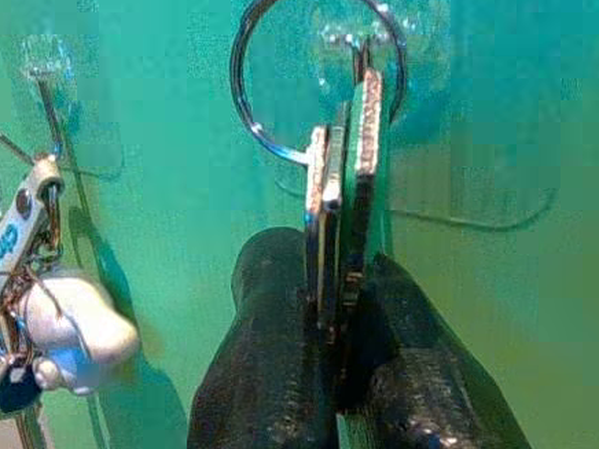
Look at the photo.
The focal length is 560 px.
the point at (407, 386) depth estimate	6.5 cm.
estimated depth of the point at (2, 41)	16.5 cm.
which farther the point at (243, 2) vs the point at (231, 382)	The point at (243, 2).
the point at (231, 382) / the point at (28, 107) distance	14.0 cm.
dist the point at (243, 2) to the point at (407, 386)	7.6 cm.
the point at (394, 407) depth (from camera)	6.4 cm.
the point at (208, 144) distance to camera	12.3 cm.
